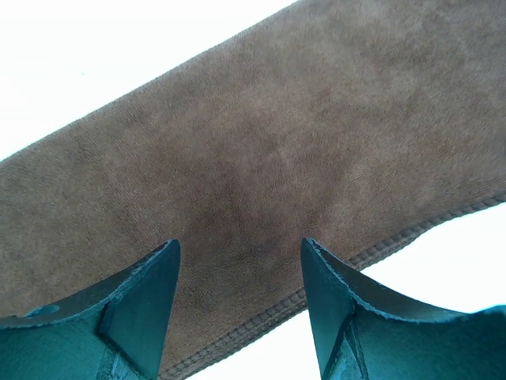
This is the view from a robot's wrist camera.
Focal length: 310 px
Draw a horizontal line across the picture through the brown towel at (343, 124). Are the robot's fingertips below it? Yes.
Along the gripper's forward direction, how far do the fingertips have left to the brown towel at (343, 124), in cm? Something like 6.3 cm.
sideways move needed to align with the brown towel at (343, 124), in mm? Looks like 57 mm to the right.
